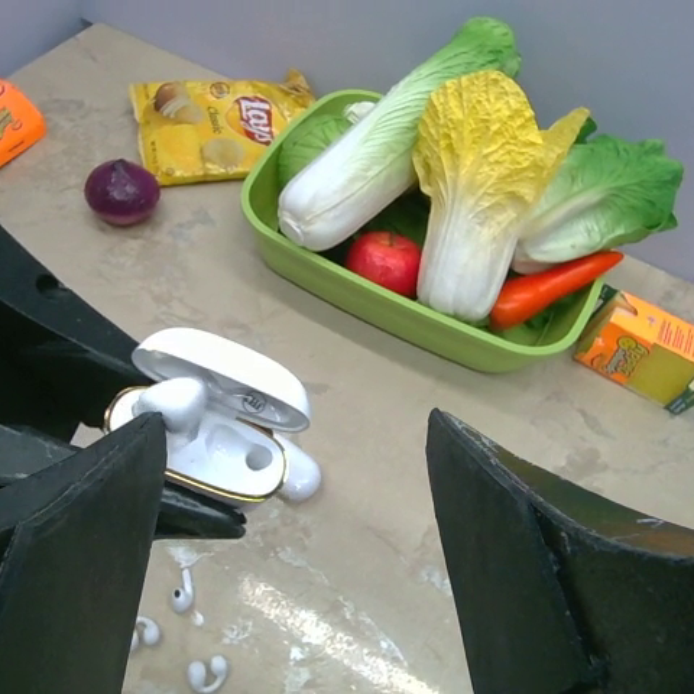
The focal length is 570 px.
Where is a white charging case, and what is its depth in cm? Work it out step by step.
Position in the image: (233, 463)
Opposite edges: (181, 483), (239, 344)
Apparent span = sqrt((239 - 181)^2 + (483 - 344)^2) = 151 px
True span: about 4.1 cm
Distance from the camera = focal length * true span / apparent span = 570 * 4.1 / 151 = 15.5 cm
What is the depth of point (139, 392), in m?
0.159
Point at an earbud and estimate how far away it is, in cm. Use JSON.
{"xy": [197, 673], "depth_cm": 39.4}
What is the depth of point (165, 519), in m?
0.159
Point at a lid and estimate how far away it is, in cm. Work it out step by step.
Position in the image: (252, 386)
Opposite edges: (147, 339), (310, 413)
Apparent span = sqrt((310 - 147)^2 + (413 - 339)^2) = 179 px
True span: about 4.9 cm
Distance from the camera = focal length * true span / apparent span = 570 * 4.9 / 179 = 15.6 cm
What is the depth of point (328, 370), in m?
0.550
